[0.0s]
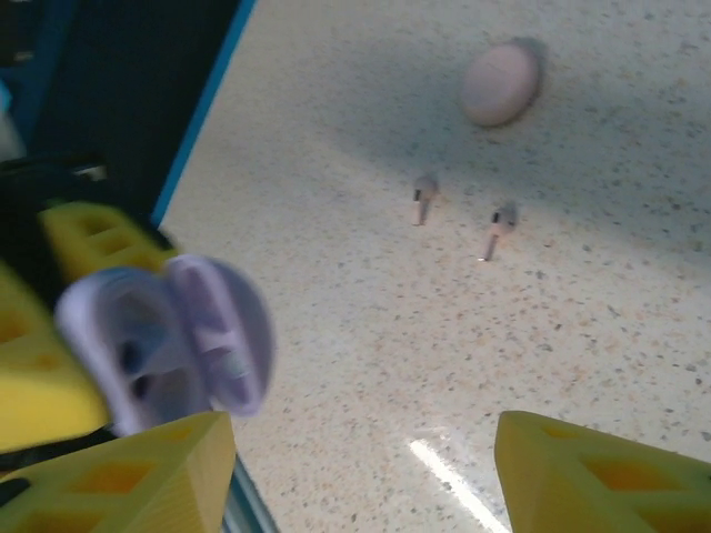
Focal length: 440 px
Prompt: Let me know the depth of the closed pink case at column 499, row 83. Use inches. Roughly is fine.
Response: 10 inches

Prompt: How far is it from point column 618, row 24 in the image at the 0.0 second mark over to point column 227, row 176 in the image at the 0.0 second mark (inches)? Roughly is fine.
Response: 16 inches

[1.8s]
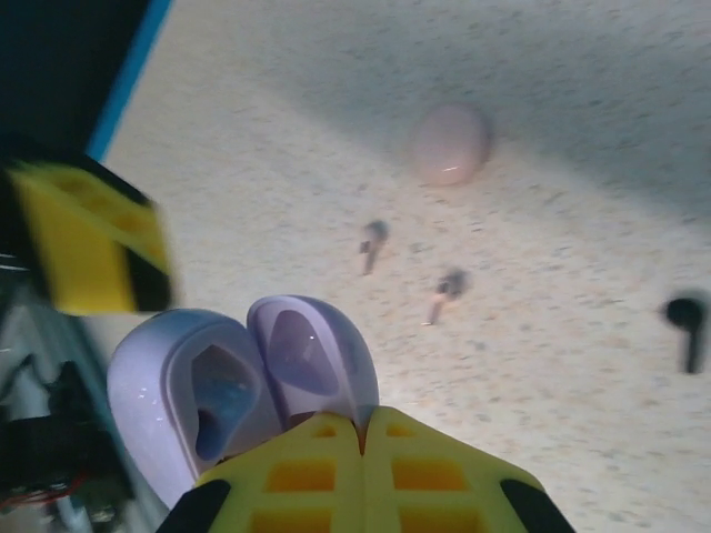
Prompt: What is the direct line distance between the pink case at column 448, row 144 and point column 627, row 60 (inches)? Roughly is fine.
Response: 4 inches

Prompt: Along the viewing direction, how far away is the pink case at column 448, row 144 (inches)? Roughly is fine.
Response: 10 inches

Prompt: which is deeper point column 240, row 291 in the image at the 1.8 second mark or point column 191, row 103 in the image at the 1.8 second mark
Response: point column 191, row 103 in the image at the 1.8 second mark

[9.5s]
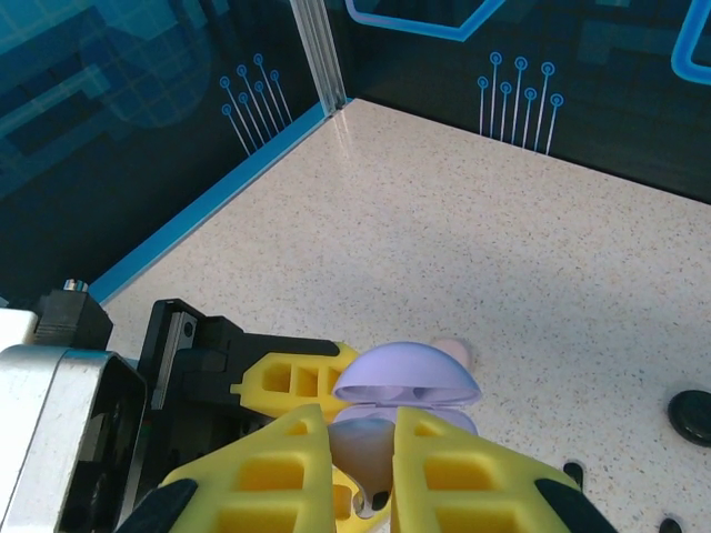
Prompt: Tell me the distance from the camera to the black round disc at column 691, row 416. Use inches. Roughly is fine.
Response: 15 inches

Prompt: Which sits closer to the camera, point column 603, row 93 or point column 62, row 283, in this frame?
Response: point column 603, row 93

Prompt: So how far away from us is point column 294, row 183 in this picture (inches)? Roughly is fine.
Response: 28 inches

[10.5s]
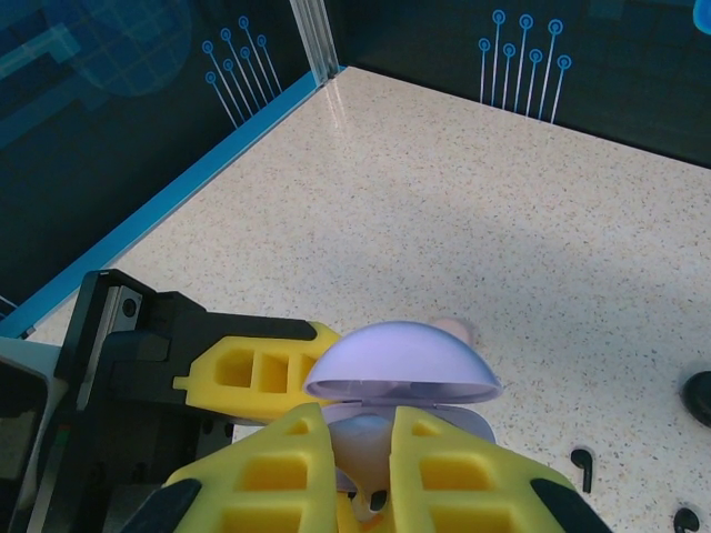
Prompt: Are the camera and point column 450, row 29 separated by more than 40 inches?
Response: nope

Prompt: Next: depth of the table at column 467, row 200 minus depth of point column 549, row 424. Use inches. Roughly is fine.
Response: 6 inches

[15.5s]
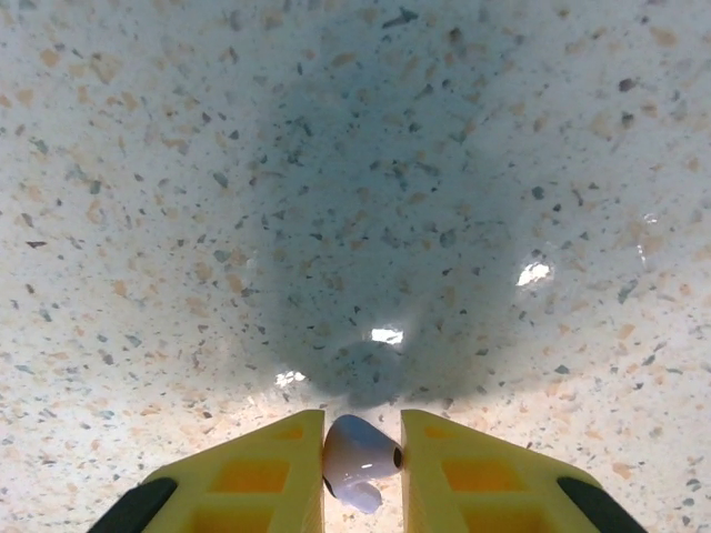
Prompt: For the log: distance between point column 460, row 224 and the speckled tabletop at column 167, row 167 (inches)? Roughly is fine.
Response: 2 inches

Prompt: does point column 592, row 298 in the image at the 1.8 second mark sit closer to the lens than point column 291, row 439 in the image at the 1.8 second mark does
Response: nope

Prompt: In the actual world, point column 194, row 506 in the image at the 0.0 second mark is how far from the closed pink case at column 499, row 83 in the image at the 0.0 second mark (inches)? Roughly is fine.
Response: 10 inches

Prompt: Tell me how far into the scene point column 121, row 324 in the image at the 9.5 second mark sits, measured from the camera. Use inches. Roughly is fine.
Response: 23 inches

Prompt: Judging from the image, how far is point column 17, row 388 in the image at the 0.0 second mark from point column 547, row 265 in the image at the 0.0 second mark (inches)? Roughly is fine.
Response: 9 inches

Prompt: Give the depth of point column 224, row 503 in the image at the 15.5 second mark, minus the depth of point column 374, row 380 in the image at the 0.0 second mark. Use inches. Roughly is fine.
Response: -9 inches

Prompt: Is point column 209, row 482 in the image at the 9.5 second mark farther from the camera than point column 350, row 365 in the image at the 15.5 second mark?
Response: nope

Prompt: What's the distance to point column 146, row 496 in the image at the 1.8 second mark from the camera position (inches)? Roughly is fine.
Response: 16 inches

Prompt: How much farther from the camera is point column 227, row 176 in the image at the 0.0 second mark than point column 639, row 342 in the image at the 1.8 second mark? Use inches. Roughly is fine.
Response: 12 inches

